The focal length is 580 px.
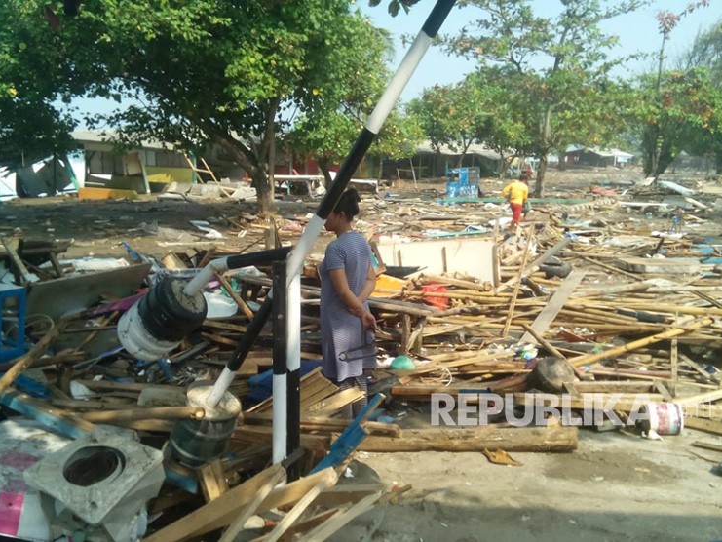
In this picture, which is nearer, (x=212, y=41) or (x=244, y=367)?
(x=244, y=367)

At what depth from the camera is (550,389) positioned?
483 cm

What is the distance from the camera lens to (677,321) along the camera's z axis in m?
6.63

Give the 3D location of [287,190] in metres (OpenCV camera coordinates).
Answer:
(-3.84, -4.22, 30.41)

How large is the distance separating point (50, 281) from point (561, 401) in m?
4.92

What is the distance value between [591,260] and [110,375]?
977cm

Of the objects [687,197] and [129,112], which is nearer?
[129,112]

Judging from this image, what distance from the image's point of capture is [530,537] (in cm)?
332

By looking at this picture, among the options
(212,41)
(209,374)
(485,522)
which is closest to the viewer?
(485,522)

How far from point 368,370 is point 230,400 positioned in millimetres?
1608

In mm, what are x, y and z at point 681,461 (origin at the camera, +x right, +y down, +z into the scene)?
(2352, 1398, 4288)

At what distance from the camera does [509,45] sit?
2636 cm

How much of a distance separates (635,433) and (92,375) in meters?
4.54

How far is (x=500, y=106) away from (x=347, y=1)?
1717 centimetres

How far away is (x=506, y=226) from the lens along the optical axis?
52.7ft

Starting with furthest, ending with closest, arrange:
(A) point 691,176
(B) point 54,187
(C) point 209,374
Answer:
(A) point 691,176 > (B) point 54,187 > (C) point 209,374

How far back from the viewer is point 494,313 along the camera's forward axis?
714 centimetres

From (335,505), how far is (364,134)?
1.86m

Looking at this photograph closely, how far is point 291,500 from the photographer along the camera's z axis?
282 cm

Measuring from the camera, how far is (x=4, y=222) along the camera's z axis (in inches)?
618

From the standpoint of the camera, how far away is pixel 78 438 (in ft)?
8.96

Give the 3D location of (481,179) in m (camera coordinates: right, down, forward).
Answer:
(9.26, -6.99, 44.67)

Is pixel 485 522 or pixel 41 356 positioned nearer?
pixel 485 522
